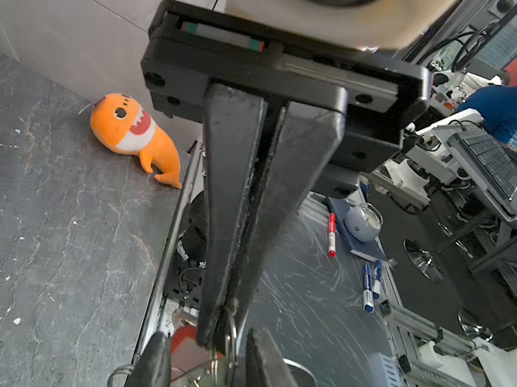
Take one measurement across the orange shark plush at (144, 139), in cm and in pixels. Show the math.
Physical size ≈ 19.9 cm
Edge pixels: (93, 106), (179, 162)
Size in the image = √((179 - 93)² + (162 - 106)²) = 103 px
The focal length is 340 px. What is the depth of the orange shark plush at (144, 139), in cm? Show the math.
Depth = focal length · physical size / size in the image = 340 · 19.9 / 103 = 65.7 cm
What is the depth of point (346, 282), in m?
0.767
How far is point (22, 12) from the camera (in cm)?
75.7
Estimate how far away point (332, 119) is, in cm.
10.7
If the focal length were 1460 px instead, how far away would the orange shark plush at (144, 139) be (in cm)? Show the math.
Depth = focal length · physical size / size in the image = 1460 · 19.9 / 103 = 282.1 cm
